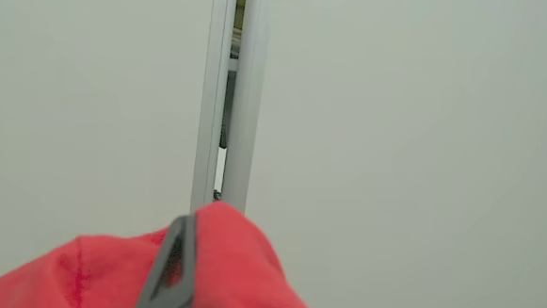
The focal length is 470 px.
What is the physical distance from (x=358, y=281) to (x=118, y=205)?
14.71 inches

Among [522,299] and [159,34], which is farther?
[522,299]

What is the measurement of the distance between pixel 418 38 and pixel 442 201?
0.239 m

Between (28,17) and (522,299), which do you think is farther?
(522,299)

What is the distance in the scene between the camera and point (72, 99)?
543mm

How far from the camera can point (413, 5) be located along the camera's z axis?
67.3 centimetres

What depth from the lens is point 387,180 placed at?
2.280 ft

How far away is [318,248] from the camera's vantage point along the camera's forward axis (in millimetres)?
675

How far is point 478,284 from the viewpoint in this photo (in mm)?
768

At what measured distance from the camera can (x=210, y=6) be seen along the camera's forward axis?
23.40 inches

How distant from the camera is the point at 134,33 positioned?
0.564m

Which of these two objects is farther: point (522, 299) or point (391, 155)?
point (522, 299)

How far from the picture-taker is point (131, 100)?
0.569 m

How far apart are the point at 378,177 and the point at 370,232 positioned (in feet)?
0.268

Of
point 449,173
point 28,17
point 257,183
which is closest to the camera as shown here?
point 28,17

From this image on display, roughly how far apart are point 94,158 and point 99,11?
17.6 cm

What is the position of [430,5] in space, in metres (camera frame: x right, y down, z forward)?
(0.208, -0.198, 0.680)

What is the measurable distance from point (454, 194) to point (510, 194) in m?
0.100

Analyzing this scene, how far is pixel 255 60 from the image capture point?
24.44 inches

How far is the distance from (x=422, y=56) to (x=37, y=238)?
0.572m

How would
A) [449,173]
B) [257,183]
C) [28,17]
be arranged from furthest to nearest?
[449,173] > [257,183] > [28,17]

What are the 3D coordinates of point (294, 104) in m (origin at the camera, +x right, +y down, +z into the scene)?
(0.025, -0.065, 0.640)

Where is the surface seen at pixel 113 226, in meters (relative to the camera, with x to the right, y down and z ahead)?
(-0.208, 0.094, 0.572)
